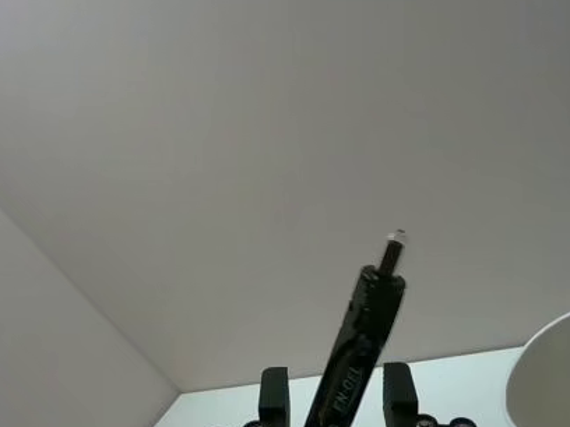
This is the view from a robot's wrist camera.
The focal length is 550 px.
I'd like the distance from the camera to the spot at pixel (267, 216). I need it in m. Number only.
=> 0.521
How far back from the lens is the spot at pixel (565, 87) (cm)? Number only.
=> 30.6
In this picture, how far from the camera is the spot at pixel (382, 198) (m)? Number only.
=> 0.433
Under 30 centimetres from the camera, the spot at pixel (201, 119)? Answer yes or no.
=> No
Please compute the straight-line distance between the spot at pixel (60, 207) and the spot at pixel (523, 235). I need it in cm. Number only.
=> 57.9
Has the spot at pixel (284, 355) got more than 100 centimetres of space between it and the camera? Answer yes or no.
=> No
